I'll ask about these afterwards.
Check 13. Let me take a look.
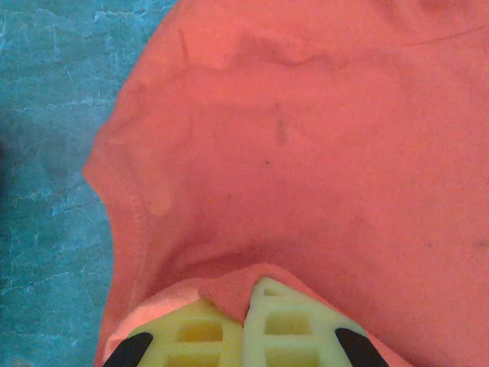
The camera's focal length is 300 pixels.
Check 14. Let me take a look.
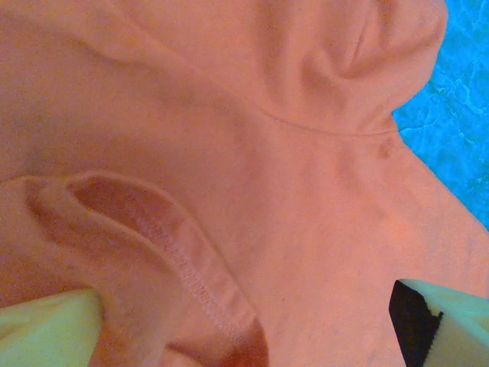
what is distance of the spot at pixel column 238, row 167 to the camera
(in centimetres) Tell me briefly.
Somewhere near 12.8 cm.
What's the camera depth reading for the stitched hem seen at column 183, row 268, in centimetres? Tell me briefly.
Around 12.6 cm.
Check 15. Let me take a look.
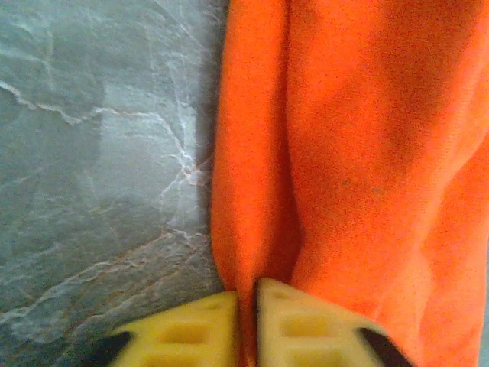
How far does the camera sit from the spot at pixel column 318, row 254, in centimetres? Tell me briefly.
Its depth is about 8.7 cm.
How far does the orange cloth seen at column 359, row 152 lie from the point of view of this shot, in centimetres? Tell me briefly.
8.5 cm.
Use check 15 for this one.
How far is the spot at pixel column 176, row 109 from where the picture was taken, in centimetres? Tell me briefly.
7.3 cm from the camera.
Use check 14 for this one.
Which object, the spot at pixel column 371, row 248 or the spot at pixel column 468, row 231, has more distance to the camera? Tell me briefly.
I think the spot at pixel column 468, row 231.
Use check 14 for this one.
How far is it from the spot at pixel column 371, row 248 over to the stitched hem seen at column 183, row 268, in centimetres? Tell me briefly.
roughly 12.0 cm
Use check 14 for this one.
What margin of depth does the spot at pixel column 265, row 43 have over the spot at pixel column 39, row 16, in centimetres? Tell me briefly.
3.6 cm farther.
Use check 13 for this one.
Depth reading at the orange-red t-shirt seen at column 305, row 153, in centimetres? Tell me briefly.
About 18.6 cm.
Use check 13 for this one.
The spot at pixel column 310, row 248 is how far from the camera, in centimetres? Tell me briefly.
About 18.9 cm from the camera.
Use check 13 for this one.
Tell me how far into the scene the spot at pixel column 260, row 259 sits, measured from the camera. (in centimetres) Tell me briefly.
About 19.3 cm from the camera.
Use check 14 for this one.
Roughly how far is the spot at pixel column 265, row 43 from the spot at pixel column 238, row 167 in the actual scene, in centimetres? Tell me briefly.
Approximately 5.1 cm.
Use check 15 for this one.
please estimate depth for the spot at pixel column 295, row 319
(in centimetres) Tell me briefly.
About 7.0 cm.
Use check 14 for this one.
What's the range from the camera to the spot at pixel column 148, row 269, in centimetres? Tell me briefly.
It's 11.9 cm away.
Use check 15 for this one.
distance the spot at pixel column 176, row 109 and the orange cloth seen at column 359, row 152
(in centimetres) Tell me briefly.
roughly 5.1 cm
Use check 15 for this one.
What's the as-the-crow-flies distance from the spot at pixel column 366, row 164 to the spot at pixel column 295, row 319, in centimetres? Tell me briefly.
Roughly 4.6 cm in a straight line.
